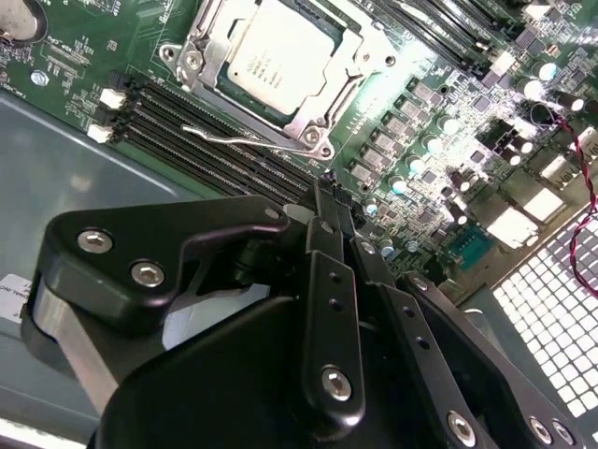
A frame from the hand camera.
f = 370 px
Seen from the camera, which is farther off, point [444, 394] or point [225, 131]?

point [225, 131]

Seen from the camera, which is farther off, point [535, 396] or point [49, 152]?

point [49, 152]

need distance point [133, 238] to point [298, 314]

0.039m

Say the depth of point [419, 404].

0.068m

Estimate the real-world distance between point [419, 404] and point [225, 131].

0.167m

